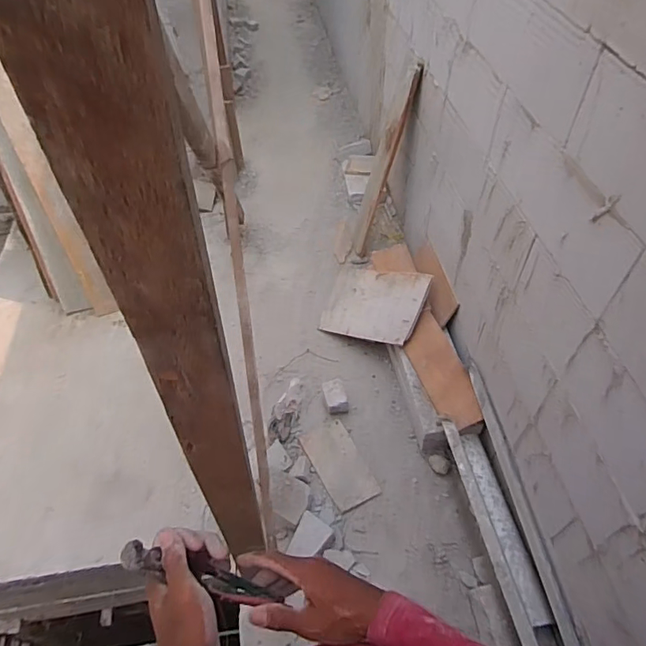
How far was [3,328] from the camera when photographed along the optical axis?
2.164 meters

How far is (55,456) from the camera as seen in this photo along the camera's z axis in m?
1.795

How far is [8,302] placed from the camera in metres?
2.259

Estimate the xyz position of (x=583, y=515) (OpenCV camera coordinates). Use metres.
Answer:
(0.598, 0.442, 1.107)

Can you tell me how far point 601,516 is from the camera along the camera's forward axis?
1.040 meters

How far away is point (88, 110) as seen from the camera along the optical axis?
0.791ft

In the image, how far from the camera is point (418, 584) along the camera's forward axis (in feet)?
4.728

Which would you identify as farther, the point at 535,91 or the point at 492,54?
the point at 492,54

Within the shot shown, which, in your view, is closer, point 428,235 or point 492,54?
point 492,54

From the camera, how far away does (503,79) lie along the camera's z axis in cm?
120.1

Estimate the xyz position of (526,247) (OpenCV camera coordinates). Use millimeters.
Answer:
(504, -187, 1194)

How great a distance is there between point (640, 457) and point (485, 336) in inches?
25.83

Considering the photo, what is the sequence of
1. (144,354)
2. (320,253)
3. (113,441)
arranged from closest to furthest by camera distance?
(144,354)
(113,441)
(320,253)

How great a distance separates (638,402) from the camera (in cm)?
88.1

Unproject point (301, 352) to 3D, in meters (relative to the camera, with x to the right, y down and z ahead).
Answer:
(-0.090, 0.123, 2.002)

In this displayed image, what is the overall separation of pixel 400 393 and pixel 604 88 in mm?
1215

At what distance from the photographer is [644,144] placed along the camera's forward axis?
78.6 centimetres

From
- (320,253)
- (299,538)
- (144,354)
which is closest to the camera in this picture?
(144,354)

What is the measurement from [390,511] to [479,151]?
3.775 feet

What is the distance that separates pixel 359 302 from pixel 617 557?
47.78 inches

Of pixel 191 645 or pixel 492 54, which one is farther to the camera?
pixel 492 54

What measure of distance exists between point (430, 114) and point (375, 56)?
959mm

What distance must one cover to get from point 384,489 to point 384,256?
956 millimetres
